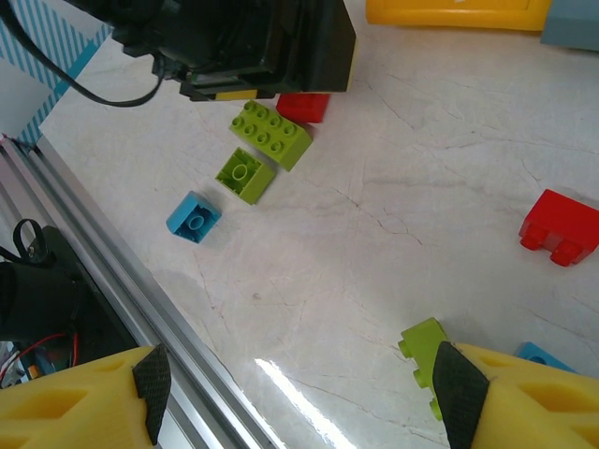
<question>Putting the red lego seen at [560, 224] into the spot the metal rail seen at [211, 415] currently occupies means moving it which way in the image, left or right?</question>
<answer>left</answer>
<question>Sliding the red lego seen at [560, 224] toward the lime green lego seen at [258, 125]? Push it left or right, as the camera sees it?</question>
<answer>left</answer>
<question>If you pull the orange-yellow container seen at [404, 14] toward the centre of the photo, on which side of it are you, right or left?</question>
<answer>left</answer>
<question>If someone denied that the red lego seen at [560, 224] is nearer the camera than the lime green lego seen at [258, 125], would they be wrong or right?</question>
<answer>wrong</answer>
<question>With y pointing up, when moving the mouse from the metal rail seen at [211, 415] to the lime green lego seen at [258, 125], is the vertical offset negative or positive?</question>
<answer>positive</answer>
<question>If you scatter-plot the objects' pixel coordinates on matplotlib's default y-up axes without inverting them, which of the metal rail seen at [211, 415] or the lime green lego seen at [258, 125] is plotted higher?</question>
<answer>the metal rail</answer>
